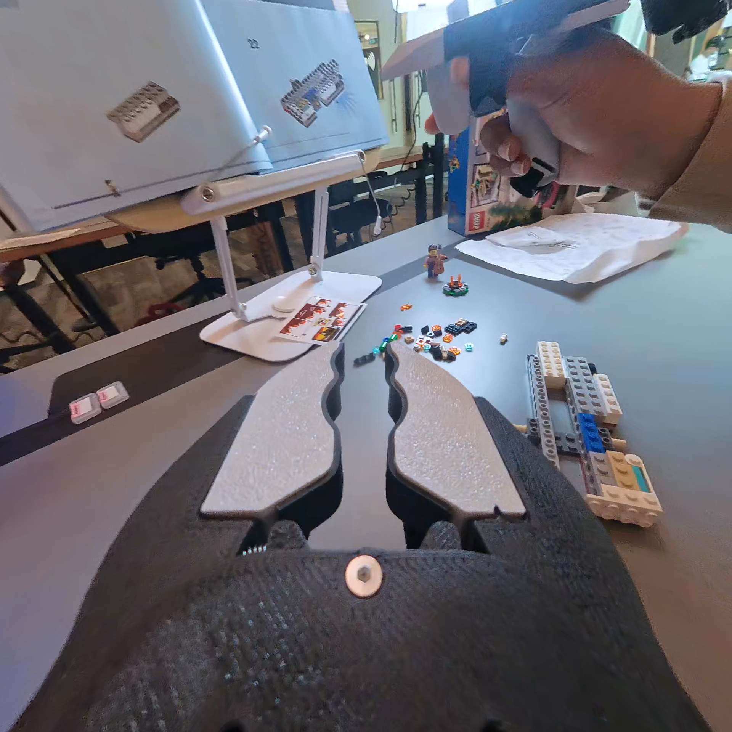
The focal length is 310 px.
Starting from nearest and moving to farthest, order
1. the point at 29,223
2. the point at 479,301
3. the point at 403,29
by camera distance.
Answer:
the point at 29,223
the point at 479,301
the point at 403,29

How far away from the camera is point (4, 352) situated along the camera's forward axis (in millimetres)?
1759

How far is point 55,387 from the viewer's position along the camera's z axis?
1.127 ft

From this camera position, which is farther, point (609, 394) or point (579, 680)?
point (609, 394)

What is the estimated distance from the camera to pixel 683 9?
0.535 ft

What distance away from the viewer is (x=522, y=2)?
162mm

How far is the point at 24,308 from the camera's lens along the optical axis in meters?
1.362

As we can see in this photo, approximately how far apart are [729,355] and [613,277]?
0.162 meters

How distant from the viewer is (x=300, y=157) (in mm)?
306

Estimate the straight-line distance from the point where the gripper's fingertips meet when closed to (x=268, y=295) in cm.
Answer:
36.0

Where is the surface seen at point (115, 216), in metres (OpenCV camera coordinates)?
(-0.181, -0.108, 0.222)

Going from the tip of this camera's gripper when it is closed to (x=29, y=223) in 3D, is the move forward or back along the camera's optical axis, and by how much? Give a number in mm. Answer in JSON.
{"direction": "forward", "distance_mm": 48}

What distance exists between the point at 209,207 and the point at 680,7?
1.031 feet

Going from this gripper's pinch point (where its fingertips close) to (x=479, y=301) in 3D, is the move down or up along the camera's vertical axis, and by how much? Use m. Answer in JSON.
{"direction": "up", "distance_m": 0.071}

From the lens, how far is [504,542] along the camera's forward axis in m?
0.059

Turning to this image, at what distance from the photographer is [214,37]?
24.1cm

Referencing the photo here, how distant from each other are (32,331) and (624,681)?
3.460 meters

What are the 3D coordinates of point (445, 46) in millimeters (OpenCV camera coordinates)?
(49, -196, 188)

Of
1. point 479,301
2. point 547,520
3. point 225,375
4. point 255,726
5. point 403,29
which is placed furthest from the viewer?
point 403,29

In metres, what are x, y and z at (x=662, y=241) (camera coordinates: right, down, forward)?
(0.388, -0.163, 0.402)

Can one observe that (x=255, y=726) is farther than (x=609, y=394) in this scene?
No

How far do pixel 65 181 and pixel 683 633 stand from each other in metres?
0.408

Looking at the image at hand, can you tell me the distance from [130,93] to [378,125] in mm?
264

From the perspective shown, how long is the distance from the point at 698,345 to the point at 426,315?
243 millimetres

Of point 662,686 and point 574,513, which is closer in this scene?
point 662,686

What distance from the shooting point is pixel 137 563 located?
0.179 feet

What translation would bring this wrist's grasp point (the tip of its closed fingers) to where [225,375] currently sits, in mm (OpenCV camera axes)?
(-147, 19, 177)
